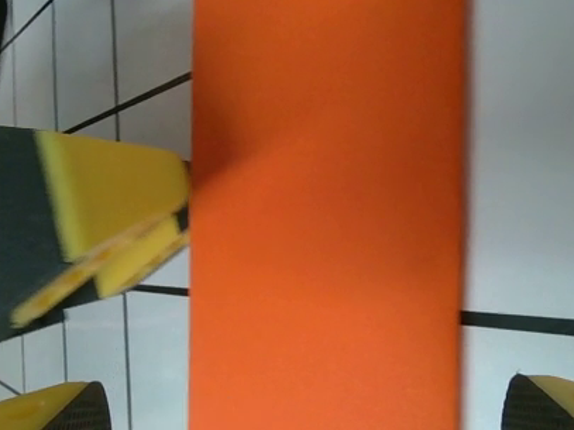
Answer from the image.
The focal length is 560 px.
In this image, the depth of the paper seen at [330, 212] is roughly 18.2 centimetres.
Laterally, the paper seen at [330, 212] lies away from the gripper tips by 0.9 centimetres right.
